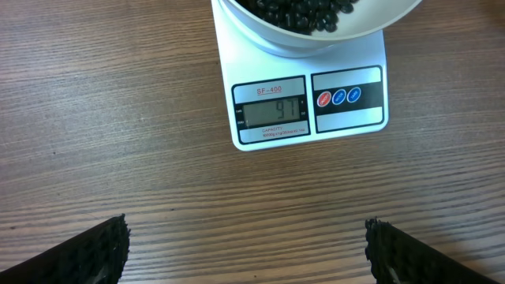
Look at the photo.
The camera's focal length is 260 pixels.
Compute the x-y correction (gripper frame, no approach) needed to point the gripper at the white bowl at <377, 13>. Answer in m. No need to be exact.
0.09m to the right, 0.08m up
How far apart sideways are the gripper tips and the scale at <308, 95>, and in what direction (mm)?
51mm to the right
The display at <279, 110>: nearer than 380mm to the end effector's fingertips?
yes
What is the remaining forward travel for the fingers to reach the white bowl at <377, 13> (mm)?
roughly 139mm
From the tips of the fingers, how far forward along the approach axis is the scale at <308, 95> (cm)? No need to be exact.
roughly 16cm
